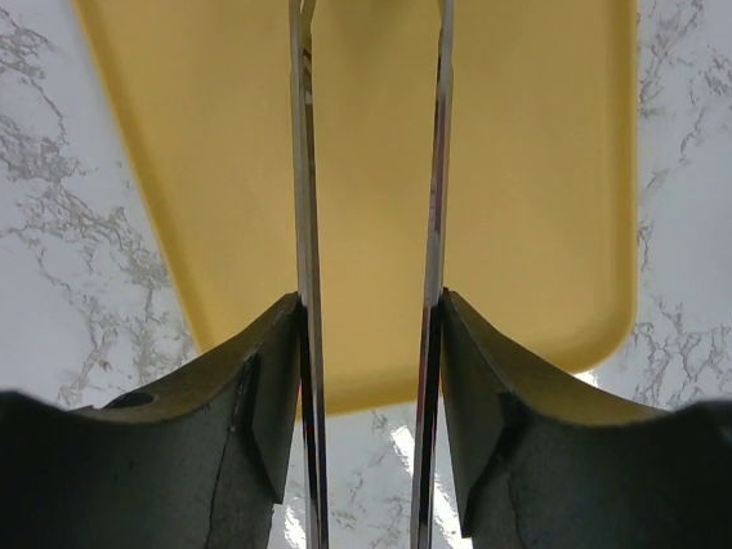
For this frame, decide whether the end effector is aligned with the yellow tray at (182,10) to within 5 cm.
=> No.
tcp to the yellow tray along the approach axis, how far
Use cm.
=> Around 12.5 cm.
